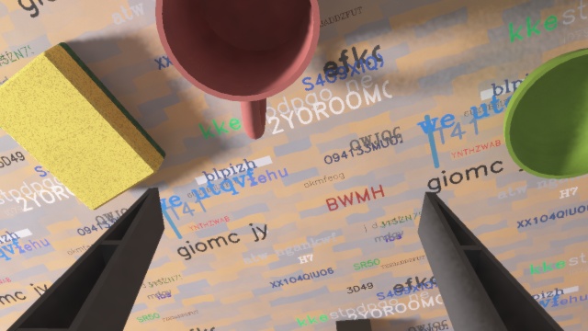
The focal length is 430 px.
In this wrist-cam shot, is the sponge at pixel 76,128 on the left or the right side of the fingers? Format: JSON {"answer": "left"}
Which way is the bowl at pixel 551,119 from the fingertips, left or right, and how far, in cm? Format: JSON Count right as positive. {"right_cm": 18.5}
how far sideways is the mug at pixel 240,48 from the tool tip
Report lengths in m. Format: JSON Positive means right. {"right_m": -0.035}
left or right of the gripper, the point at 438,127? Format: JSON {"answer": "right"}
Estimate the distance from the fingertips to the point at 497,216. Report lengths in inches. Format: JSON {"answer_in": 10.7}
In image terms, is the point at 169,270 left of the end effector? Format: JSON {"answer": true}
